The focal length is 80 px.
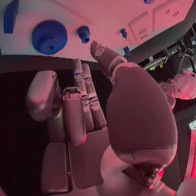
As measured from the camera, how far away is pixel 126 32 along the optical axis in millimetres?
169

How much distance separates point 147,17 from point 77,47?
18.5 cm

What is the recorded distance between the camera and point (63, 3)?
0.068 metres

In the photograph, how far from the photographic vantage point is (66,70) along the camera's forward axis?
281 millimetres

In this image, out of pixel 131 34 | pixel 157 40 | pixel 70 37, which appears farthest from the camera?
pixel 157 40

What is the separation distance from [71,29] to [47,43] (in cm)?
4.7

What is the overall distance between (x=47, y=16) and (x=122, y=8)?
125mm

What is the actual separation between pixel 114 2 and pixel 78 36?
0.294 feet

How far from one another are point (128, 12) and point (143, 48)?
0.272m

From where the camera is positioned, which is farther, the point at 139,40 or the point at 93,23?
the point at 139,40

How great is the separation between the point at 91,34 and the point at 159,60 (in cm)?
149.9

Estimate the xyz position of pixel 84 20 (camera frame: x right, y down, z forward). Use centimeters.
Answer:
(-2.6, -10.5, 10.7)

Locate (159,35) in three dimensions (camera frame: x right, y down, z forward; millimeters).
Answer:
(250, -202, 214)

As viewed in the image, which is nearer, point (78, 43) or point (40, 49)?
point (40, 49)

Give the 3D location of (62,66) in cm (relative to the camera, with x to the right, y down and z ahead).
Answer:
(-12.3, -8.1, 24.2)

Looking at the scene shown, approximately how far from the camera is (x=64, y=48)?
0.515 ft

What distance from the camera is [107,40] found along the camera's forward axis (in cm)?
18.6

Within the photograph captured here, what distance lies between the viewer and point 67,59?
21.7 centimetres

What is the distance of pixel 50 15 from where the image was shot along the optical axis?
0.249 ft

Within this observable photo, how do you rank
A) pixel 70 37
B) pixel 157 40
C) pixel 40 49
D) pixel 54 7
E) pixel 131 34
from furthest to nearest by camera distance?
1. pixel 157 40
2. pixel 131 34
3. pixel 70 37
4. pixel 40 49
5. pixel 54 7

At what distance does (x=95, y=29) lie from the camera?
137 millimetres

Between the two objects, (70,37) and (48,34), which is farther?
(70,37)

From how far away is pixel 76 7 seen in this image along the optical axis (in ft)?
0.262
